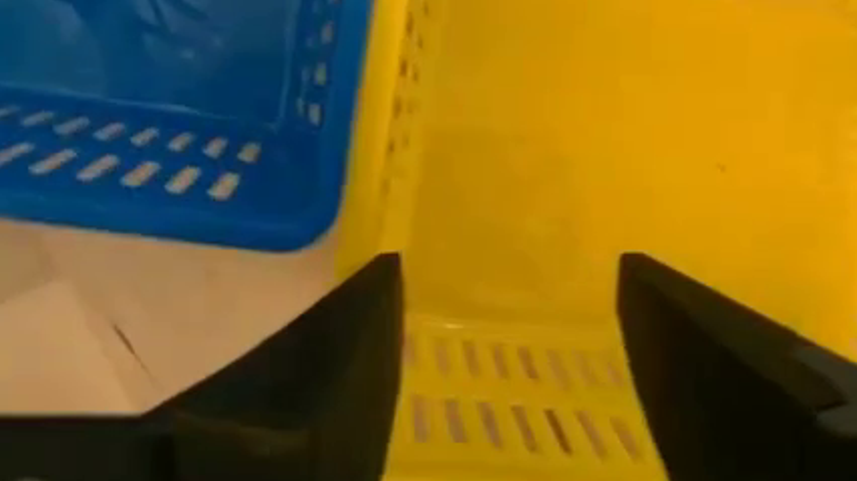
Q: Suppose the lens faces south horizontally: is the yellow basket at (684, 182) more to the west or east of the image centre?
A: West
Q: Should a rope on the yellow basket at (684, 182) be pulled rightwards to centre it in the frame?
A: No
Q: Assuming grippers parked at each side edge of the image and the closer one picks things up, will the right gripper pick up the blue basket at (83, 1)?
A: No
